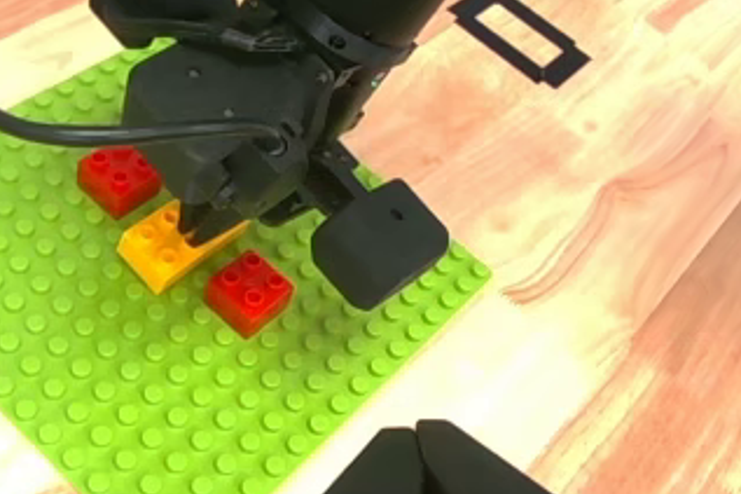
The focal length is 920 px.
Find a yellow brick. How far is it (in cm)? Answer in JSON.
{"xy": [155, 249], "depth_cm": 45.7}
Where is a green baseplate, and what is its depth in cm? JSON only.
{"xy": [176, 422], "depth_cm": 42.3}
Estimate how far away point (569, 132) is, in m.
0.618
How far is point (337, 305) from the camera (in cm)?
48.6
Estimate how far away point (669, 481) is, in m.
0.479
